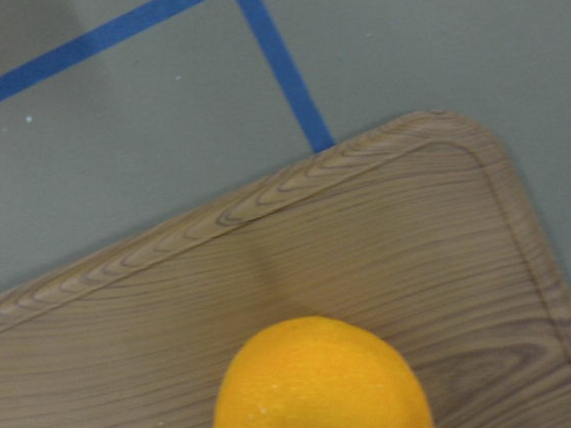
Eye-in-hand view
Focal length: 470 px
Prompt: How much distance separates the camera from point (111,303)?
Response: approx. 18.7 centimetres

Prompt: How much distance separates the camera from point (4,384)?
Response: approx. 18.8 centimetres

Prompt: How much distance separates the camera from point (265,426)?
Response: approx. 14.0 centimetres

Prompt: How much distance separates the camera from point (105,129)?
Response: approx. 20.0 centimetres

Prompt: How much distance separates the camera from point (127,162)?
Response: approx. 20.0 centimetres

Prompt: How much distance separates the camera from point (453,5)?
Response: approx. 19.6 centimetres

